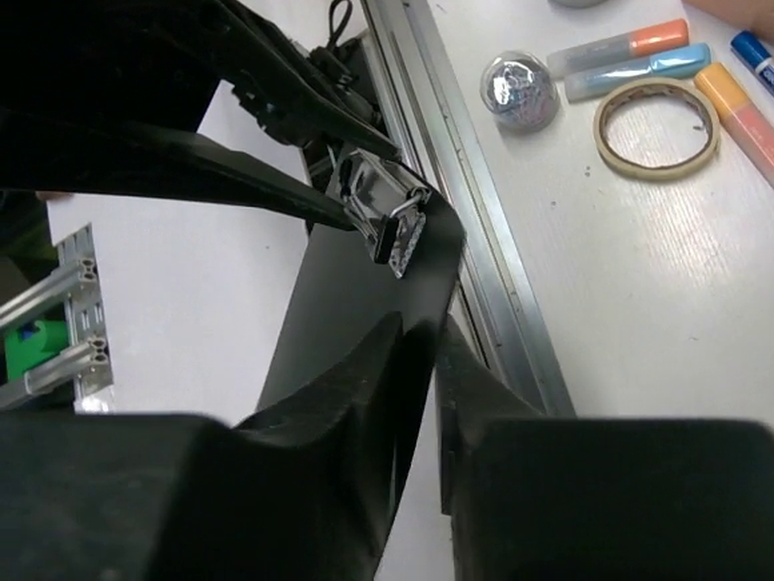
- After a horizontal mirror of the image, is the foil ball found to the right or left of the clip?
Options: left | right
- left
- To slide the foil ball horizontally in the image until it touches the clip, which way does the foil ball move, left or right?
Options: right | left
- left
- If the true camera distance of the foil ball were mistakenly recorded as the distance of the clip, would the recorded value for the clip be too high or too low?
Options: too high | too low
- too high
